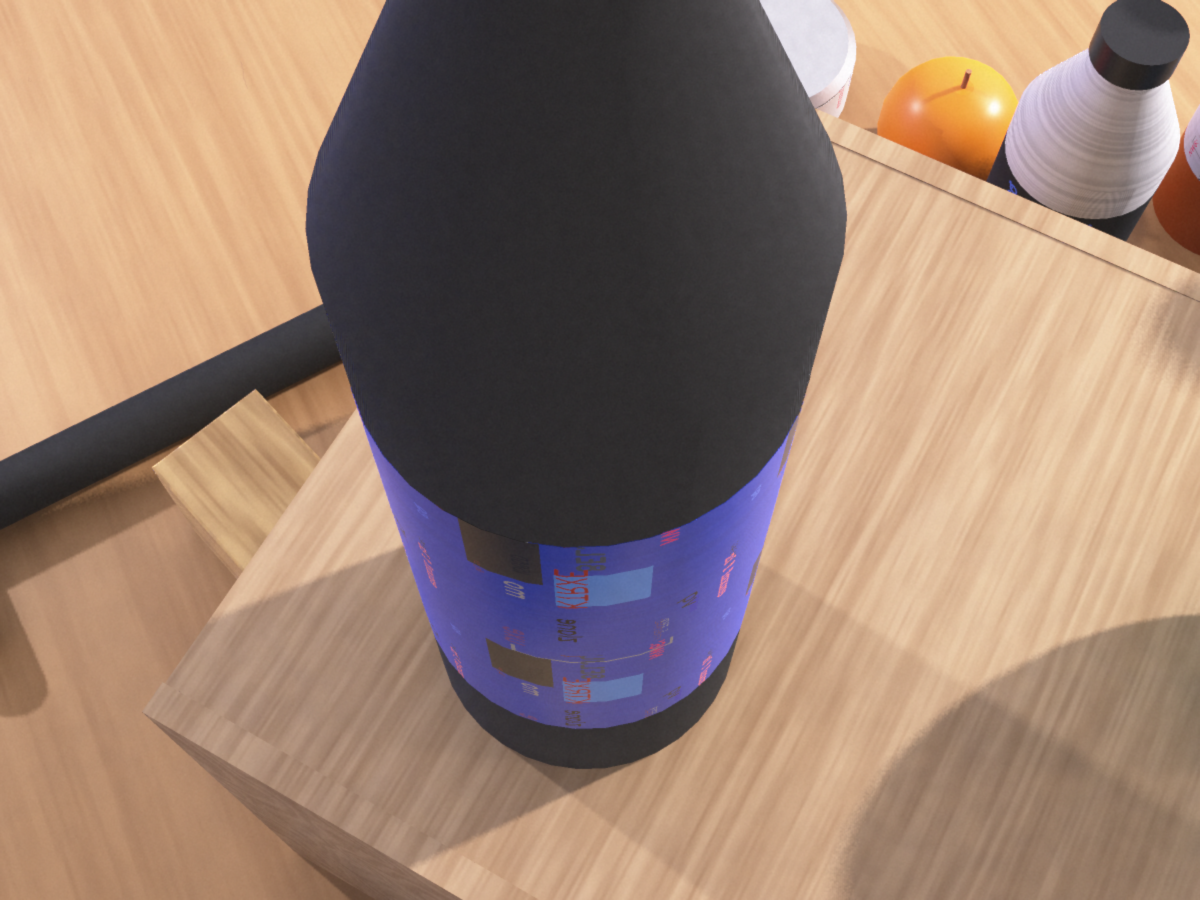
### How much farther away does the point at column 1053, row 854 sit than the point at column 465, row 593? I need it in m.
0.091

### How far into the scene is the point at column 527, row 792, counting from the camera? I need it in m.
0.355

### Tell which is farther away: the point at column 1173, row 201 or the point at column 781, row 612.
point at column 1173, row 201

